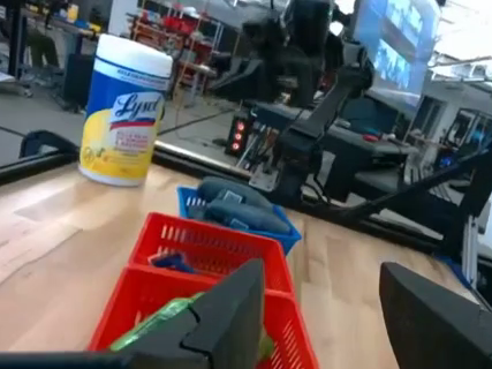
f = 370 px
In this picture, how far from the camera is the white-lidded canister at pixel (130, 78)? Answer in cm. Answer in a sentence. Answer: Looking through the camera, the white-lidded canister at pixel (130, 78) is about 56cm away.
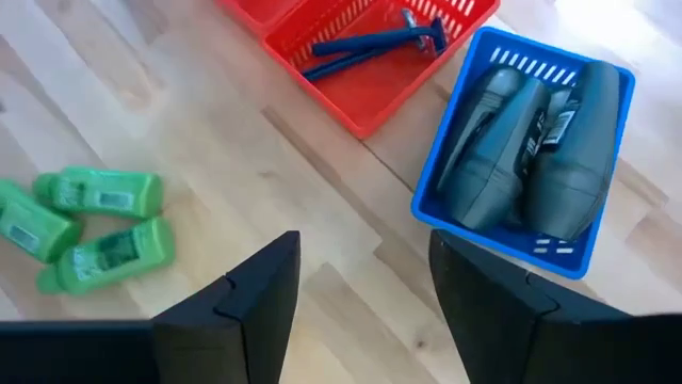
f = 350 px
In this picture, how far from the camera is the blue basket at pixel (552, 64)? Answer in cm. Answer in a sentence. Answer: Looking through the camera, the blue basket at pixel (552, 64) is about 26cm away.
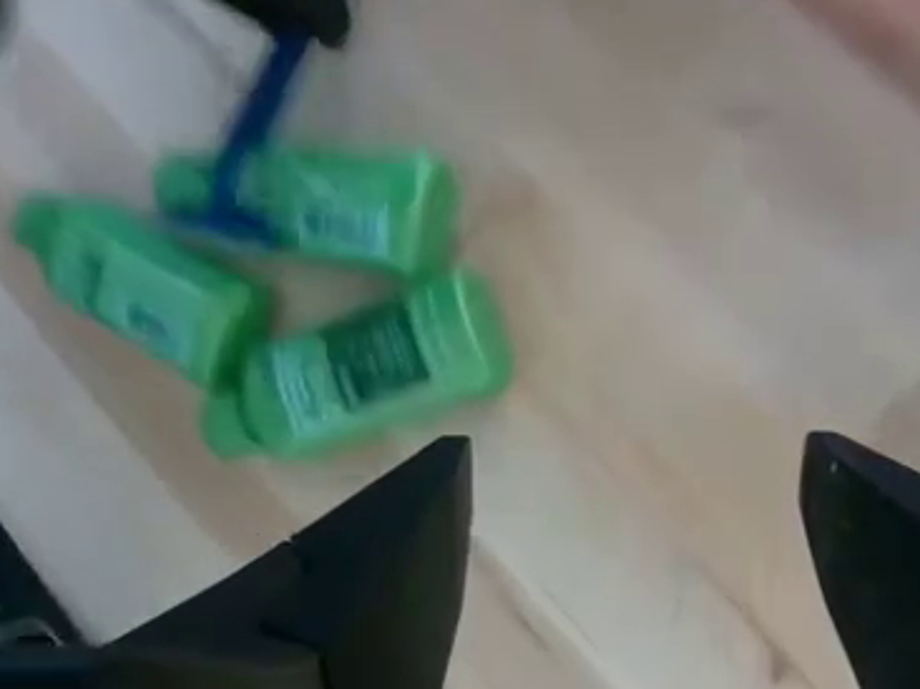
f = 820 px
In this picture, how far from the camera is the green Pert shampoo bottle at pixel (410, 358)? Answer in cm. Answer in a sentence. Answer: Looking through the camera, the green Pert shampoo bottle at pixel (410, 358) is about 23cm away.
